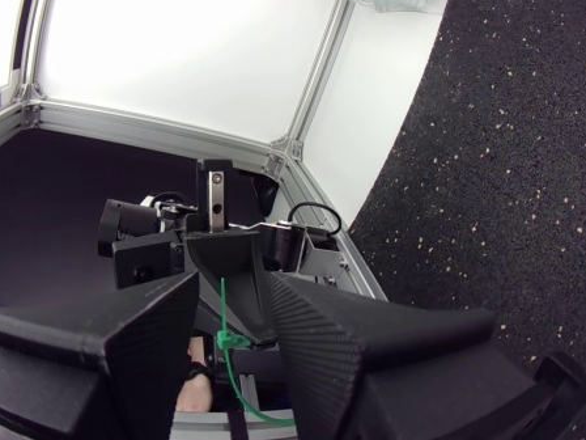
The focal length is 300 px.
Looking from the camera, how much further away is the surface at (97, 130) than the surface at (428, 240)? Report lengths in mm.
239 mm
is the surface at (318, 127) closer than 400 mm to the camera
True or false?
false
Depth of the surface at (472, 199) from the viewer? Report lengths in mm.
307 mm
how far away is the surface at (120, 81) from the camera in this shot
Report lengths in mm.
591 mm
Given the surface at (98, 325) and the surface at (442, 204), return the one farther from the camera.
the surface at (442, 204)
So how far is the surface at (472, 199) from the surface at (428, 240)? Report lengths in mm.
83 mm
